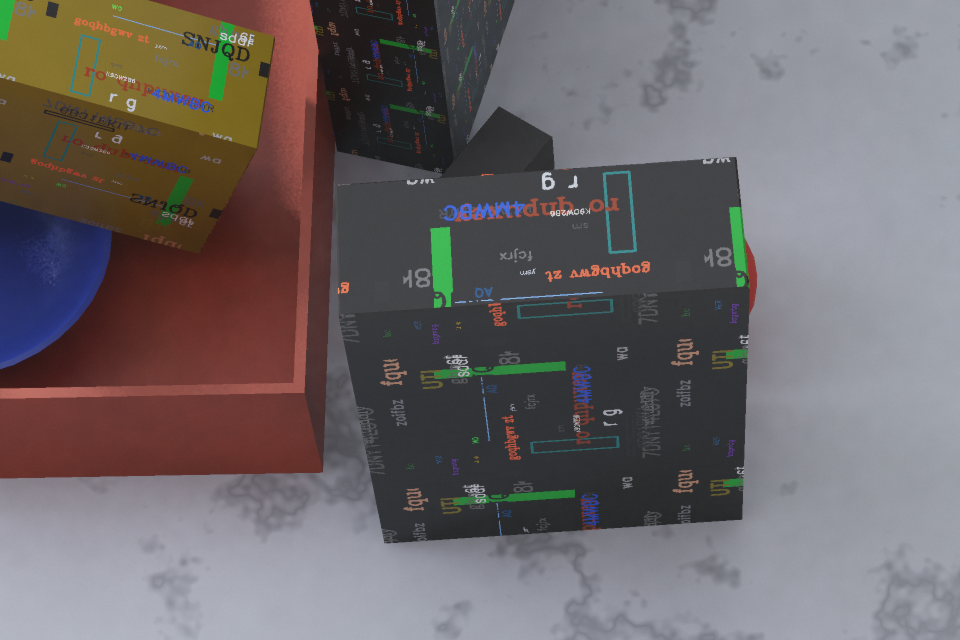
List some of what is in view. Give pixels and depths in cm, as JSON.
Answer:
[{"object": "box", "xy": [548, 347], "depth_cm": 120.3}]

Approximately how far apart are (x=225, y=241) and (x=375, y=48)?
0.13 m

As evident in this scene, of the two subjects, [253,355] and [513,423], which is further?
[253,355]

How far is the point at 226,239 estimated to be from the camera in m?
1.43

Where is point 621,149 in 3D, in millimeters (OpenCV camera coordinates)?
(65, -78, 1441)

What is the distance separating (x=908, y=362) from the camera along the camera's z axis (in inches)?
54.27

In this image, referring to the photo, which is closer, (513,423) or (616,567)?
(513,423)

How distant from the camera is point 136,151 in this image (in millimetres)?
1342

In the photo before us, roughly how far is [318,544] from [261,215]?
0.17m

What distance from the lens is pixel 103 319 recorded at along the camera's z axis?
1410 millimetres

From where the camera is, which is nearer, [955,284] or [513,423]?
[513,423]

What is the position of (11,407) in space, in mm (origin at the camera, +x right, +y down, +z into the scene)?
(-197, 37, 1318)

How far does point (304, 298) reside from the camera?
132.6cm

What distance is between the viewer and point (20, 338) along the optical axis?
4.590 feet

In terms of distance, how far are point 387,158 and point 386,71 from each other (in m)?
0.07

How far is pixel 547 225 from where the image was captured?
46.78 inches

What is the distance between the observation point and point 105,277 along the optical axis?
55.91 inches

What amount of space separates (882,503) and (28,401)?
366 mm
